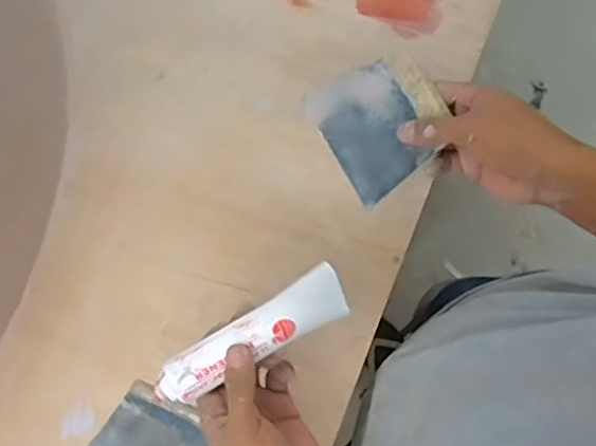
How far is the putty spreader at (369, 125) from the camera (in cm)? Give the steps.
Edges: (349, 72), (413, 174)
Actual size ≈ 9.9 cm
Size in the image = sqrt((413 - 349)^2 + (174 - 72)^2) = 120 px
Focal length ≈ 610 px
Depth = focal length * actual size / size in the image = 610 * 9.9 / 120 = 50.3 cm
